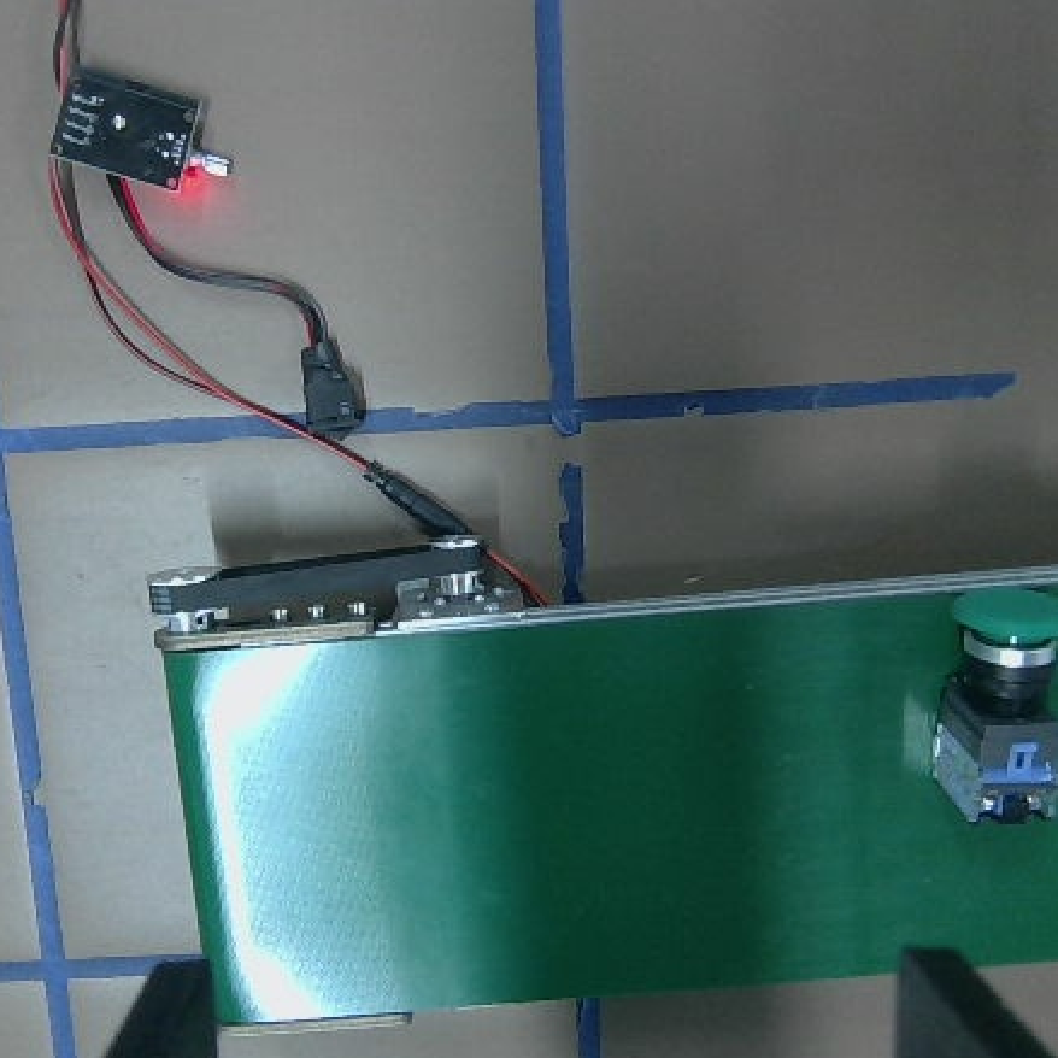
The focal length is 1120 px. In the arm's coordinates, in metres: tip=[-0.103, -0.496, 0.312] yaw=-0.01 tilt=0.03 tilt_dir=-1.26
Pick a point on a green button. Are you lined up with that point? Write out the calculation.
Green button: pixel (1008, 615)
Where the gripper would land: (492, 640)
Gap right in the picture: about 0.182 m
Gap up in the picture: about 0.006 m
Picture right, in the arm's axes = (cos(yaw), sin(yaw)) = (cos(-0.01), sin(-0.01)) = (1.000, -0.010)
Picture up, in the arm's axes = (-sin(yaw), cos(yaw)) = (0.010, 1.000)
Move = gap right * picture right + gap up * picture up = 0.182 * (1.000, -0.010) + 0.006 * (0.010, 1.000) = (0.182, 0.004) m
Goal = tip + move = (-0.103, -0.496) + (0.182, 0.004) = (0.079, -0.492) m
Distance to move = sqrt(0.182^2 + 0.004^2) = 0.182 m
Lined up (within 0.02 m)? 0.182 >= 0.02, so no
